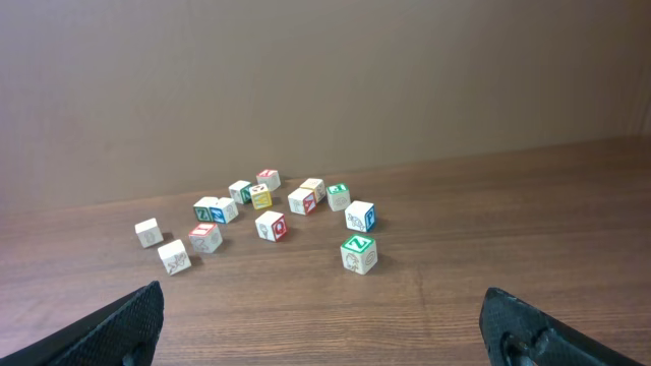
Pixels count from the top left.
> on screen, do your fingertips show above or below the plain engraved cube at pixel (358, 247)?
below
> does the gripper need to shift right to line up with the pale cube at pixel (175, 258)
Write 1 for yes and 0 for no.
0
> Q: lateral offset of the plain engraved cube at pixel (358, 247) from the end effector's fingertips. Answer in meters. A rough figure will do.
0.04 m to the right
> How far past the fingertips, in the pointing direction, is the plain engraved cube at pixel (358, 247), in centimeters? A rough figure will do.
24 cm
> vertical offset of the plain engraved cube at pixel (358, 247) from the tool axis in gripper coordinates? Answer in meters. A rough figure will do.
0.15 m down
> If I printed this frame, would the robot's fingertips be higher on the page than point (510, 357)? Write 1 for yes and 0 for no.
1
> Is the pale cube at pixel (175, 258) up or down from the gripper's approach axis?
down
